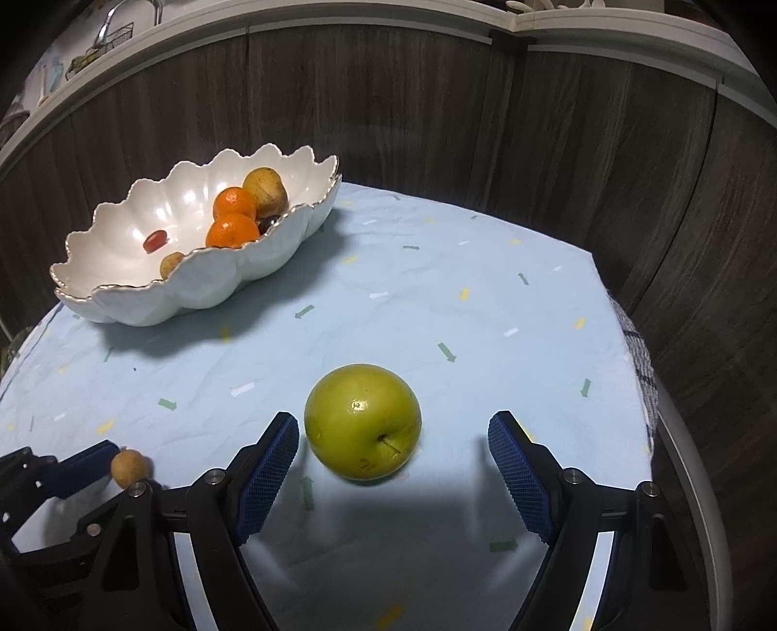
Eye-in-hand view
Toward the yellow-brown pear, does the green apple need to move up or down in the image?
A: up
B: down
A: up
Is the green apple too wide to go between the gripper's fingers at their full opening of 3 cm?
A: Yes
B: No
A: Yes
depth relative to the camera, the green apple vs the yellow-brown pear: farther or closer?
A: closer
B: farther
A: closer
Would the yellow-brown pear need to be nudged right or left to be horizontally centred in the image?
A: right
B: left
A: right
